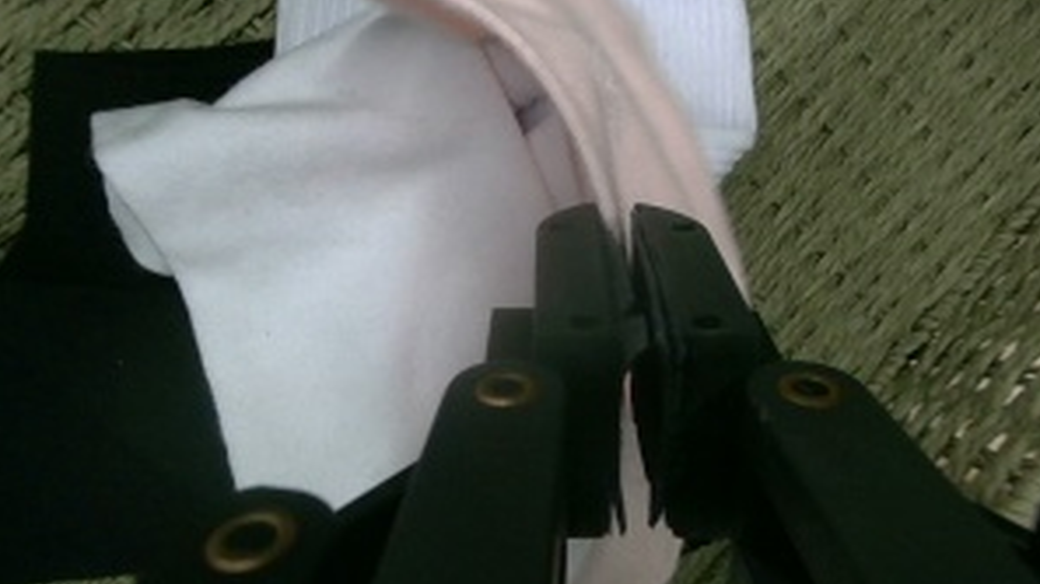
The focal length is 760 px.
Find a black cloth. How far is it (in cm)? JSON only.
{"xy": [15, 456], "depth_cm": 15.8}
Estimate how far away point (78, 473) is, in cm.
16.1
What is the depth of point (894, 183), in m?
0.219
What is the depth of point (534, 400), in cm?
7.1
